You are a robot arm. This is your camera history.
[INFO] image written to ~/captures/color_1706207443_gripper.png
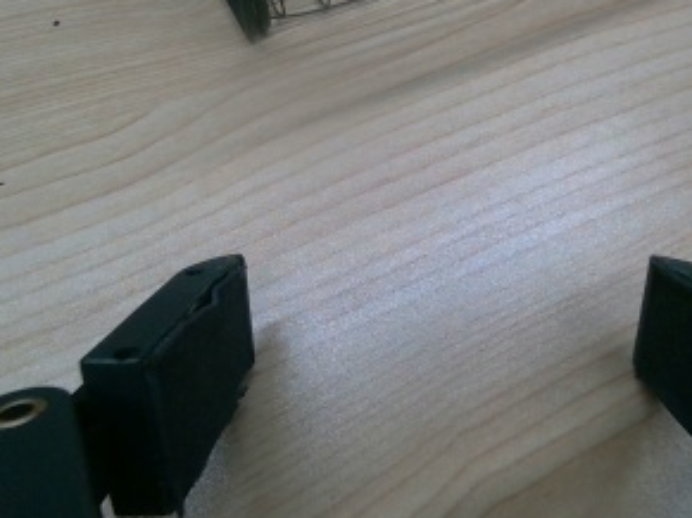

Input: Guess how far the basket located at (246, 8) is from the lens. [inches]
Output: 5.7 in.
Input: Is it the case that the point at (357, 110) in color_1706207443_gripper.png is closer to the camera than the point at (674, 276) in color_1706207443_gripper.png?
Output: No.
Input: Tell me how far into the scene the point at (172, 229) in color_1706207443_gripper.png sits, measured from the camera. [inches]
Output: 4.8 in.
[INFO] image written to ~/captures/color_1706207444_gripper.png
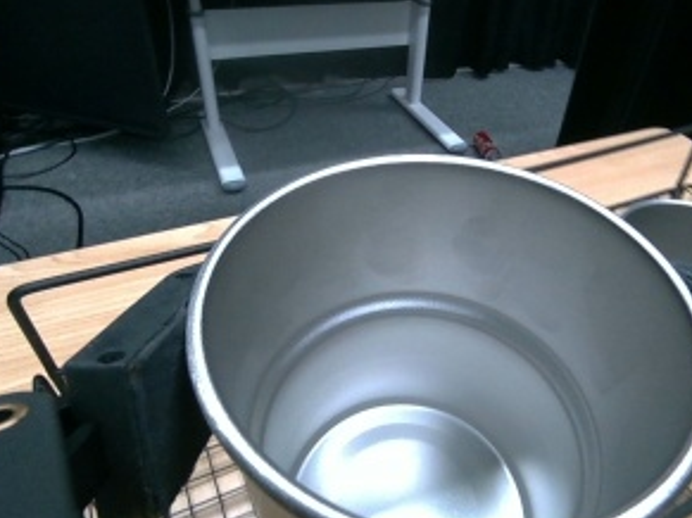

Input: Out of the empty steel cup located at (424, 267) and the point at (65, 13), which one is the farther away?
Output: The point at (65, 13).
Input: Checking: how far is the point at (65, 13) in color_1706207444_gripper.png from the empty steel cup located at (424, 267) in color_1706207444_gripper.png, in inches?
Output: 62.8 in.
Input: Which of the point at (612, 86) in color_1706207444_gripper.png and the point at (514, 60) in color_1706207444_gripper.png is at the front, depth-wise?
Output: The point at (612, 86) in color_1706207444_gripper.png.
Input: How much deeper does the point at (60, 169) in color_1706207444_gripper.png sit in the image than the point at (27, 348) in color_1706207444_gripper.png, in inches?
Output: 51.2 in.
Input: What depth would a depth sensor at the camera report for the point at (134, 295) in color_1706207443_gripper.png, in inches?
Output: 4.5 in.
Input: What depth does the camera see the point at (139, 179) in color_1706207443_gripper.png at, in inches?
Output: 5.2 in.
